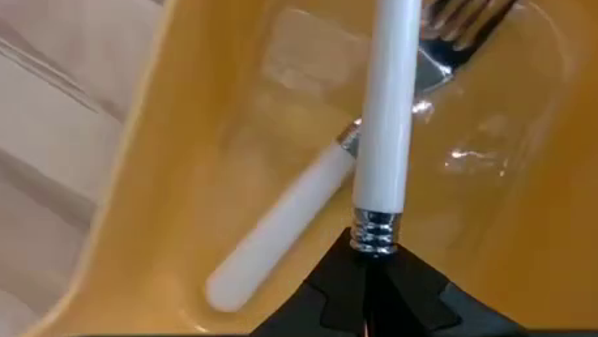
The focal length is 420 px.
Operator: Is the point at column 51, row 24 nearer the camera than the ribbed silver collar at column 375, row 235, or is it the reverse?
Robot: The ribbed silver collar at column 375, row 235
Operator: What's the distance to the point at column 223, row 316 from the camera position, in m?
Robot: Roughly 0.183 meters
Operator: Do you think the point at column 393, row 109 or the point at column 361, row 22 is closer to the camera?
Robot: The point at column 393, row 109
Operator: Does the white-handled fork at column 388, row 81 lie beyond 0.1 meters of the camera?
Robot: No
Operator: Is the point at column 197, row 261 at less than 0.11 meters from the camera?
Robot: No
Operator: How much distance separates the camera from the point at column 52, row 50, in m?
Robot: Roughly 0.183 meters
